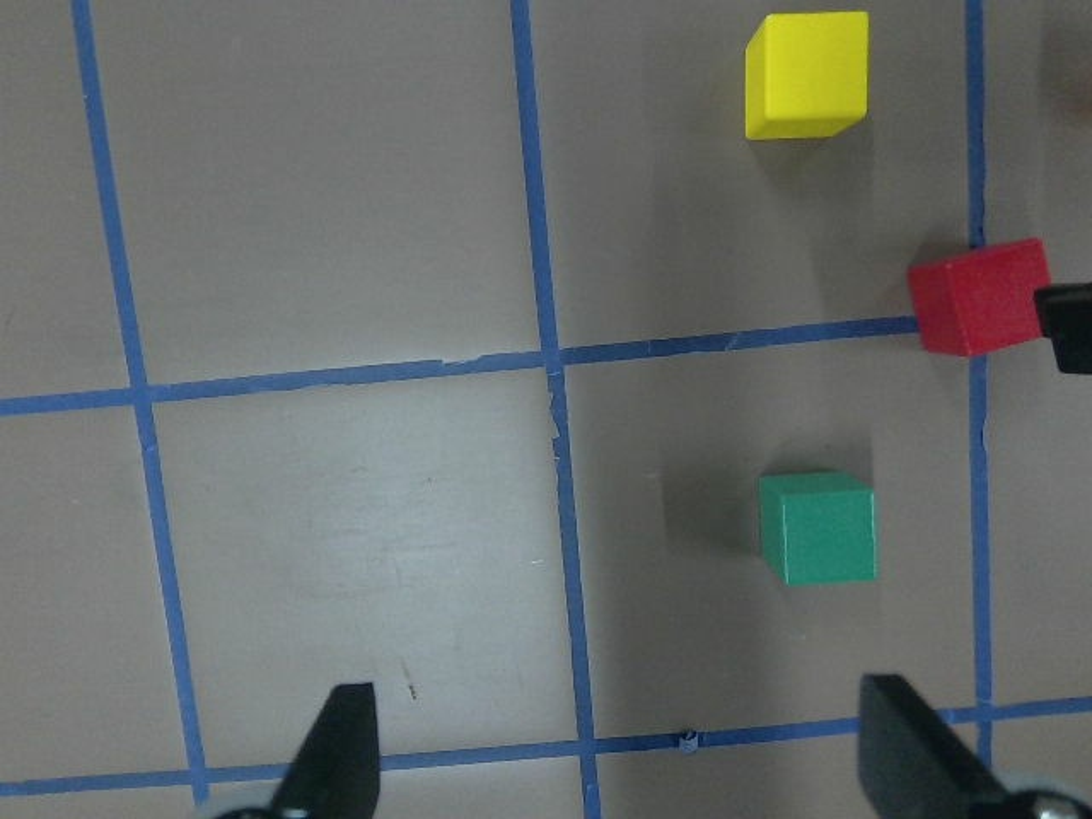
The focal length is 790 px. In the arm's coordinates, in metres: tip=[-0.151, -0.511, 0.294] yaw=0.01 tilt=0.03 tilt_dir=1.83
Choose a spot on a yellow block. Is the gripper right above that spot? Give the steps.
Yellow block: pixel (806, 58)
Spot straight below the gripper: (580, 467)
Gap right in the image: about 0.112 m
Gap up in the image: about 0.207 m
Image right, in the arm's axes = (cos(yaw), sin(yaw)) = (cos(0.01), sin(0.01)) = (1.000, 0.010)
Image up, in the arm's axes = (-sin(yaw), cos(yaw)) = (-0.010, 1.000)
Move = gap right * image right + gap up * image up = 0.112 * (1.000, 0.010) + 0.207 * (-0.010, 1.000) = (0.110, 0.208) m
Goal = tip + move = (-0.151, -0.511) + (0.110, 0.208) = (-0.041, -0.303) m
Length of the move = sqrt(0.110^2 + 0.208^2) = 0.235 m
Lined up (within 0.02 m)? 0.235 >= 0.02, so no
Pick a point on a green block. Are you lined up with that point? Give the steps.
Green block: pixel (816, 512)
Spot straight below the gripper: (580, 467)
Gap right in the image: about 0.121 m
Gap up in the image: about -0.018 m
Image right, in the arm's axes = (cos(yaw), sin(yaw)) = (cos(0.01), sin(0.01)) = (1.000, 0.010)
Image up, in the arm's axes = (-sin(yaw), cos(yaw)) = (-0.010, 1.000)
Move = gap right * image right + gap up * image up = 0.121 * (1.000, 0.010) + (-0.018) * (-0.010, 1.000) = (0.121, -0.017) m
Goal = tip + move = (-0.151, -0.511) + (0.121, -0.017) = (-0.030, -0.528) m
Length of the move = sqrt(0.121^2 + (-0.017)^2) = 0.122 m
Lined up (within 0.02 m)? 0.122 >= 0.02, so no
